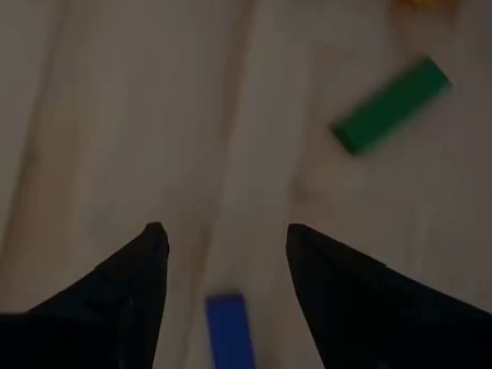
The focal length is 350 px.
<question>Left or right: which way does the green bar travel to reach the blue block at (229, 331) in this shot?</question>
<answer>left</answer>
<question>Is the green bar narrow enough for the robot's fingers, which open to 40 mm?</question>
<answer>yes</answer>
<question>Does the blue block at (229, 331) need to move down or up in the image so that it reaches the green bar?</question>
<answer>up</answer>
